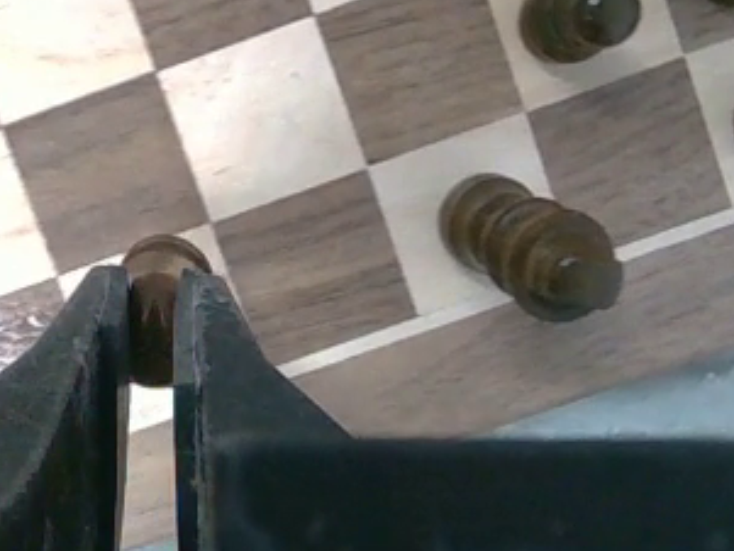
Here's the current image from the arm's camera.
the spot at [440, 162] z-depth (cm) = 19.9
the spot at [96, 223] z-depth (cm) = 19.2
the spot at [113, 42] z-depth (cm) = 18.7
the spot at [59, 245] z-depth (cm) = 19.2
